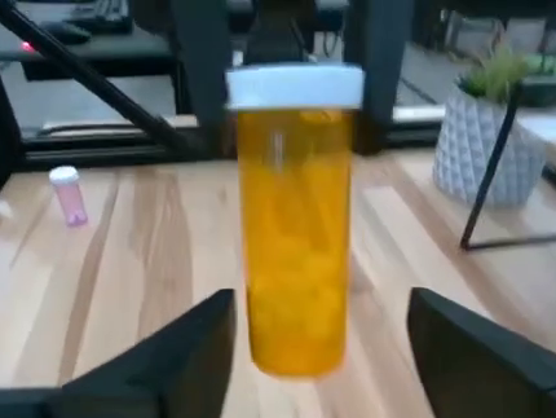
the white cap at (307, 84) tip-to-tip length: 2.7 centimetres.
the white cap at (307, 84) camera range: 8.0 centimetres.
